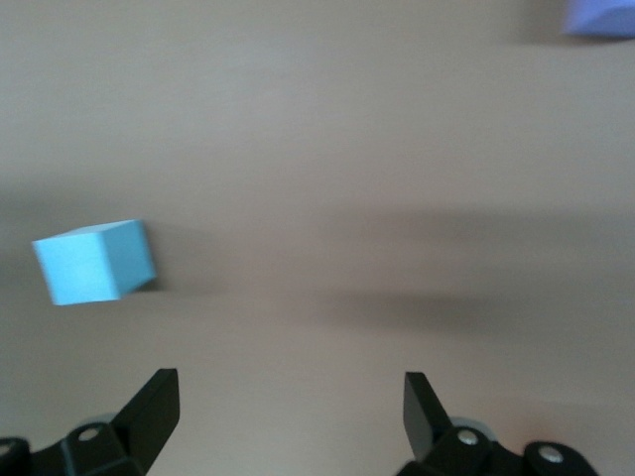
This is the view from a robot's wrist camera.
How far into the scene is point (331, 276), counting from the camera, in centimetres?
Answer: That's 36.0 cm.
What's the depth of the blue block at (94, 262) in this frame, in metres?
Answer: The camera is 0.326 m from the blue block at (94, 262).
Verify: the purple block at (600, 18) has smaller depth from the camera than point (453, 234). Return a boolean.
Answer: True
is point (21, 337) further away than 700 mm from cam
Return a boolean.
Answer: False
